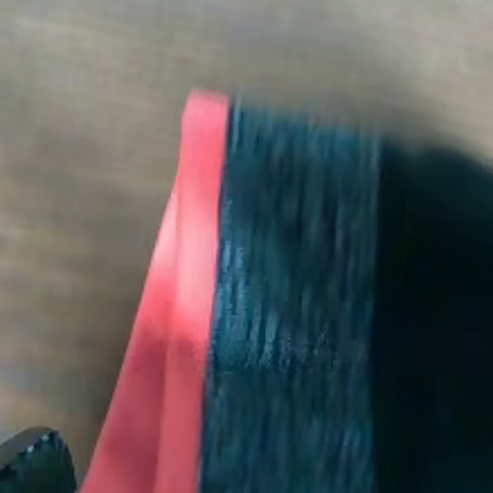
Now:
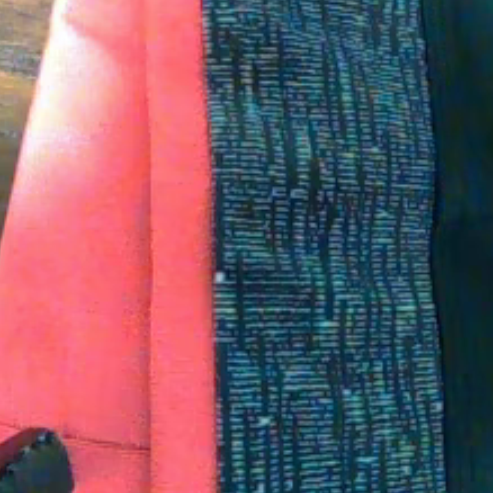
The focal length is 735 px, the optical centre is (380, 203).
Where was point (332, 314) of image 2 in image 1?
out of view
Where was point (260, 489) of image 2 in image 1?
out of view
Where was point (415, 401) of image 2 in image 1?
out of view
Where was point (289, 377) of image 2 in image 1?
out of view
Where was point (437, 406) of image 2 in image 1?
out of view
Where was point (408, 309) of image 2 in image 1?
out of view
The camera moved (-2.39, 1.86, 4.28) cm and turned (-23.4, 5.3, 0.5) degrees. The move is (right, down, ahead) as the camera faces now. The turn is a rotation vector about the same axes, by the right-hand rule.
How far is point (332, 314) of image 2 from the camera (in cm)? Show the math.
Match in image 1: out of view, so can't triangulate
Depth by eye ≈ 13.2 cm
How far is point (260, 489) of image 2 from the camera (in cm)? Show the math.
Match in image 1: out of view, so can't triangulate
Depth by eye ≈ 12.0 cm
